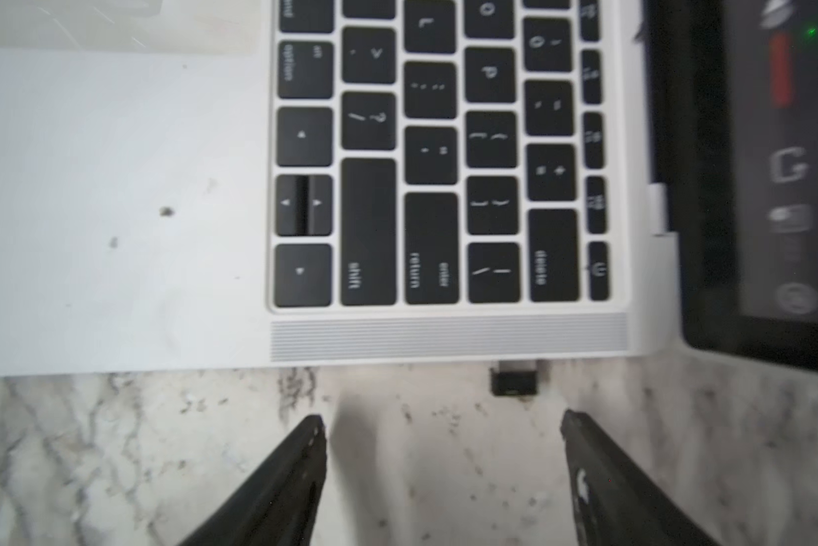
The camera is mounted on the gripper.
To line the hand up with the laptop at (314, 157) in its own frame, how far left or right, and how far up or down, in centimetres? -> Shift 3.7 cm left and 6.6 cm up.
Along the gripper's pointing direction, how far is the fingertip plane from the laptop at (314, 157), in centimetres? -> It's 3.6 cm.
